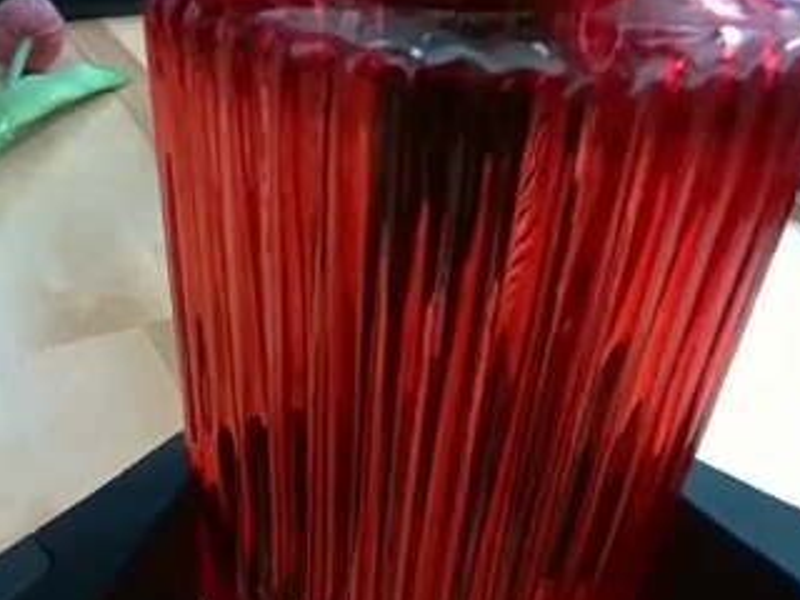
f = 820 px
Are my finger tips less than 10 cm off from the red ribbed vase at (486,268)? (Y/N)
Y

